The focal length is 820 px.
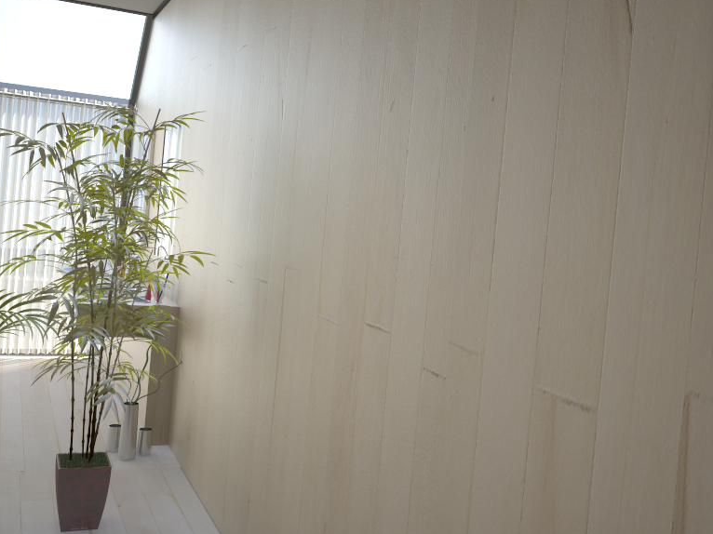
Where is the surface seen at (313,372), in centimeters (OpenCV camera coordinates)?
(-13, 33, 261)

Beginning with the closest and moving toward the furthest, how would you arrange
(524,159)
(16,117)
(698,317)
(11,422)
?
1. (698,317)
2. (524,159)
3. (11,422)
4. (16,117)

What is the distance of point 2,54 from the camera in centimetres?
1580

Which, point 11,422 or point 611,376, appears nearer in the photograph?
point 611,376

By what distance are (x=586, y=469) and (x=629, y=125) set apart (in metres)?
0.57

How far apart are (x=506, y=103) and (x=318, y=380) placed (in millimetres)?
1208

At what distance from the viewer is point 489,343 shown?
167 centimetres

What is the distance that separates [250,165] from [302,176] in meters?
0.68

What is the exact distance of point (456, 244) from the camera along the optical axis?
1.81 meters

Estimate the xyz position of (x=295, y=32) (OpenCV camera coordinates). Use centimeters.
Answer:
(-22, -86, 299)

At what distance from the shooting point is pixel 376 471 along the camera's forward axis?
2.14 m

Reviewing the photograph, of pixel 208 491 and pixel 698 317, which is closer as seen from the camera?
pixel 698 317

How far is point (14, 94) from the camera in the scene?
6.47 m

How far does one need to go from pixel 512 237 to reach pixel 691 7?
56 centimetres

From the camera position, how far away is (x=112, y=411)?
209 inches

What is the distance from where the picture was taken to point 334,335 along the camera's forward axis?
2.46m

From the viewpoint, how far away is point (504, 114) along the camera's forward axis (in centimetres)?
166

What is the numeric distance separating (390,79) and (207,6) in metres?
2.64

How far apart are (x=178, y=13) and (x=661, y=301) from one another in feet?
15.5

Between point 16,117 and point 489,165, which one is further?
point 16,117

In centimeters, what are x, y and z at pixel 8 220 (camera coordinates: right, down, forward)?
(-272, -37, 659)

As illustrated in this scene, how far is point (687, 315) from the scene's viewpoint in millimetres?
1179

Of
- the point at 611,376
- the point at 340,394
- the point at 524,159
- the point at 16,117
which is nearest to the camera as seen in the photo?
the point at 611,376
